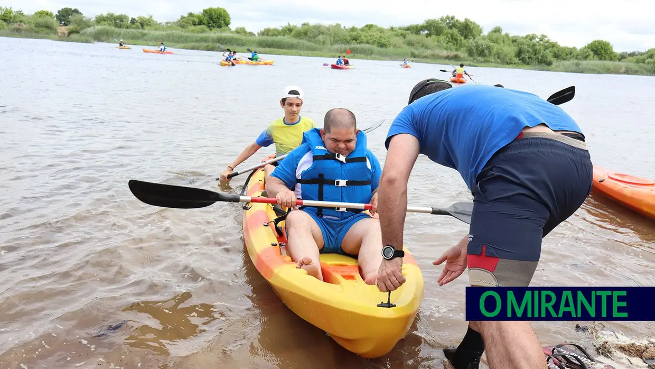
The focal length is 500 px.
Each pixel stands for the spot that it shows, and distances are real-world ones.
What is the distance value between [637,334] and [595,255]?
158cm

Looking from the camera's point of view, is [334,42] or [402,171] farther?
[334,42]

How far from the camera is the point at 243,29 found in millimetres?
65125

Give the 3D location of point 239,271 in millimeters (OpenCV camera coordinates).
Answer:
(-695, 687, 3941)

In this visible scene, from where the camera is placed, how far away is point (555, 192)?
1691 mm

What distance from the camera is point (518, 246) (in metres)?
1.67

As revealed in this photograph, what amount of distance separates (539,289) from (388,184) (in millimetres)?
635

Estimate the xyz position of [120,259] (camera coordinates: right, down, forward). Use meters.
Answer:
(-1.64, 0.59, 3.95)

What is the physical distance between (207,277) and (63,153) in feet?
14.2

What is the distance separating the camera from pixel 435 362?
2826mm

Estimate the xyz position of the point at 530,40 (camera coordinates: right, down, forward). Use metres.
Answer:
(24.77, -17.60, 60.97)

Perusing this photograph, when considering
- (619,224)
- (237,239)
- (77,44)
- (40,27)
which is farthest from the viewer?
(40,27)

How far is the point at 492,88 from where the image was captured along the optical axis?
1930mm

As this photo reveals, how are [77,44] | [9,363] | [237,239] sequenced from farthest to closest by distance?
[77,44] > [237,239] > [9,363]

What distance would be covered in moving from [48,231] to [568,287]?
14.0ft

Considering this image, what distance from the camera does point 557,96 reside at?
2.92 m

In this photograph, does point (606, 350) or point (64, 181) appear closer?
point (606, 350)

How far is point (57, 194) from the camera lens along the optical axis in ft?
17.4

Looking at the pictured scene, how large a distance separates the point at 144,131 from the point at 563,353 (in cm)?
808

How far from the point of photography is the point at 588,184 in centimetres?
175

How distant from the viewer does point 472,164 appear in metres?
1.83

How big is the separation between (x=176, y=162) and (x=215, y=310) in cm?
432

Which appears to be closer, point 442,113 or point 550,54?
point 442,113
